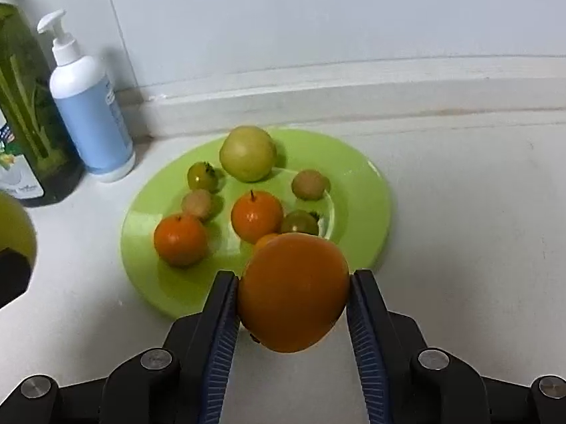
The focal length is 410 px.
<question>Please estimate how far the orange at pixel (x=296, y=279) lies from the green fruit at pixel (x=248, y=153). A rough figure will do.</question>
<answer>~25 centimeters</answer>
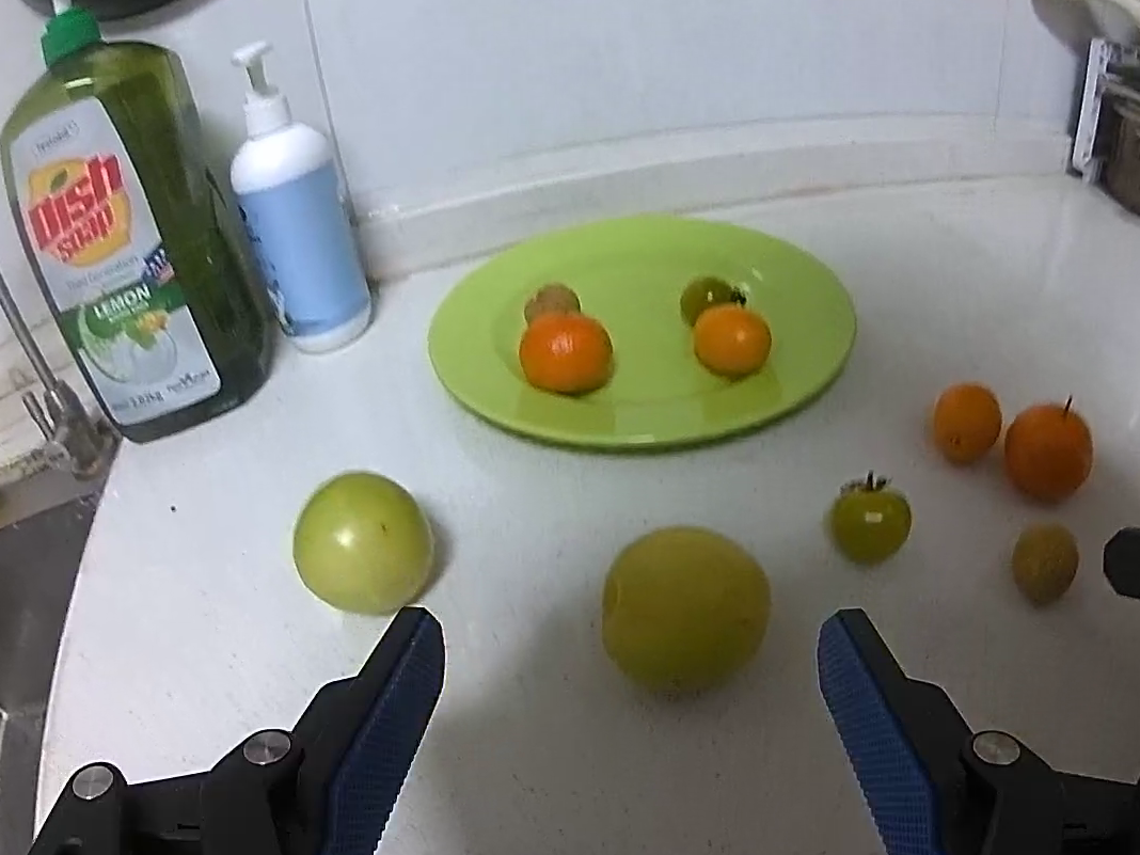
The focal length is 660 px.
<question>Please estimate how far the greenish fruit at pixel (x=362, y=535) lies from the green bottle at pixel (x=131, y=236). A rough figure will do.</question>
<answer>~21 centimeters</answer>
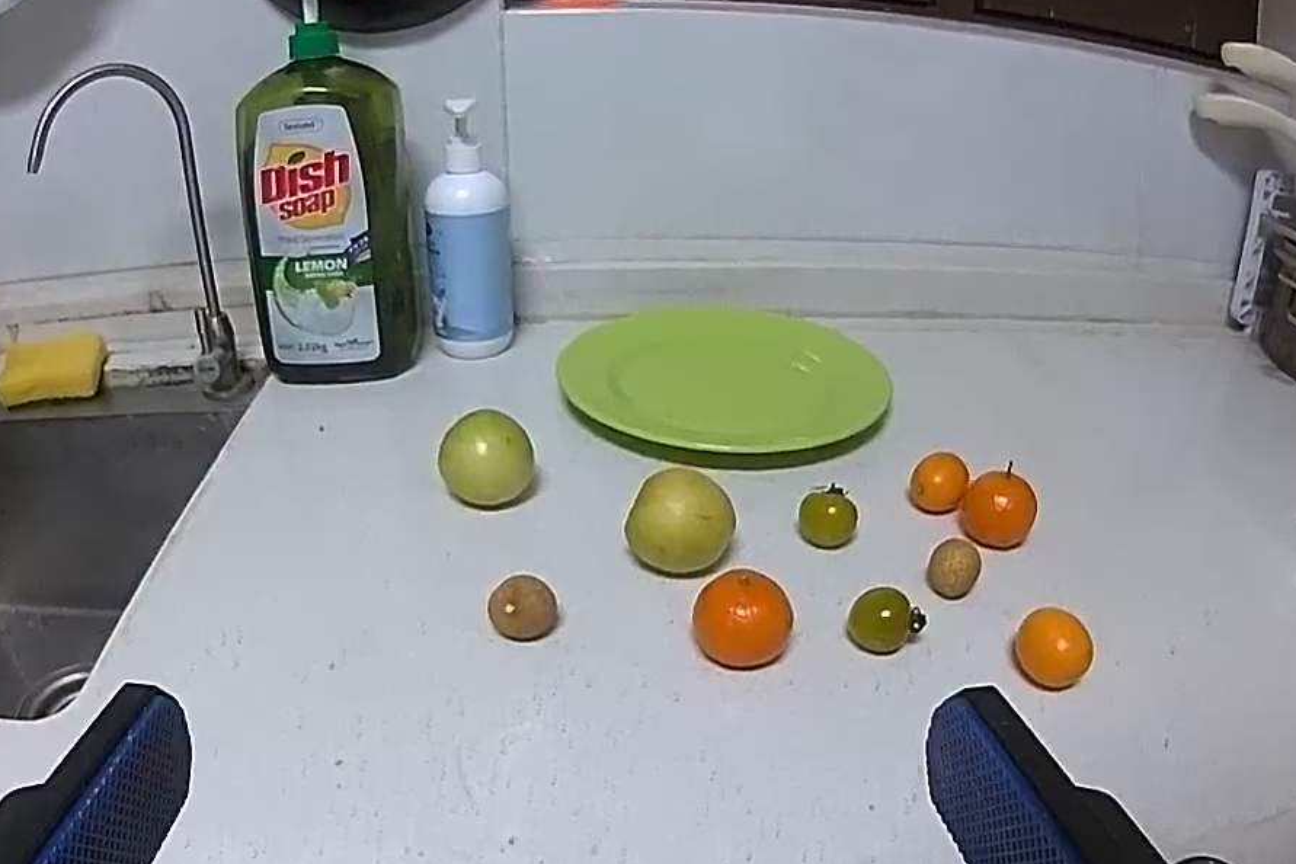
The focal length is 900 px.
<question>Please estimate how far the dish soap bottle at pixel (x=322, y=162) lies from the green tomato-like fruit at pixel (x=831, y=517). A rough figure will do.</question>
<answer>~38 centimeters</answer>
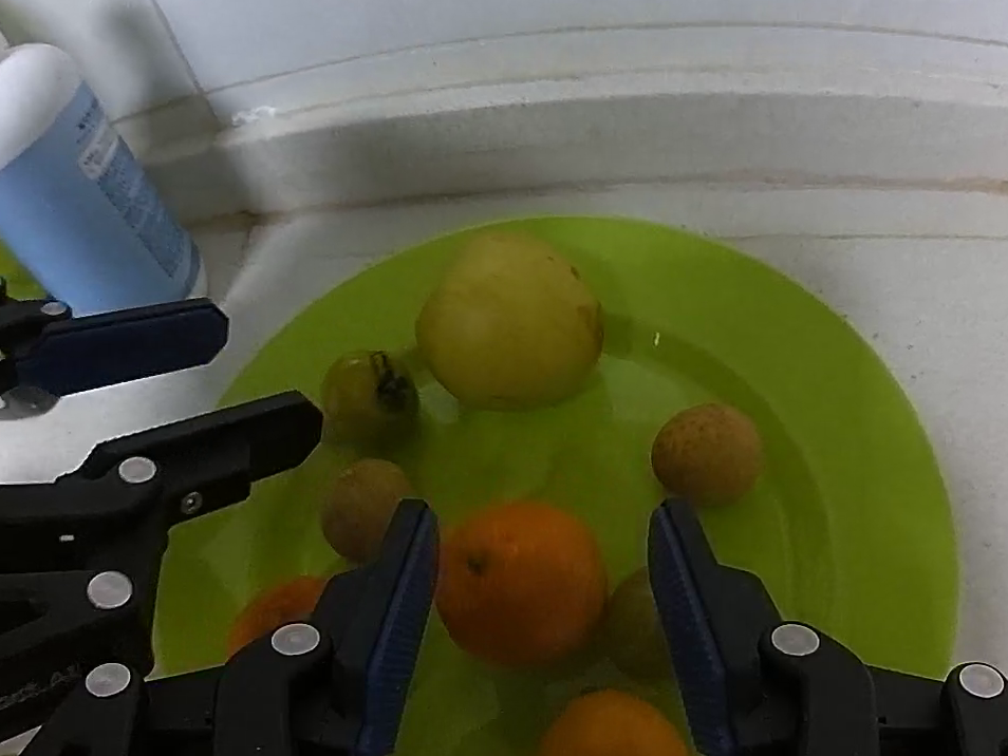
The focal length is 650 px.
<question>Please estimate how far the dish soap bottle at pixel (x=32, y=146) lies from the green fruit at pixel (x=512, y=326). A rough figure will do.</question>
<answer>~16 centimeters</answer>
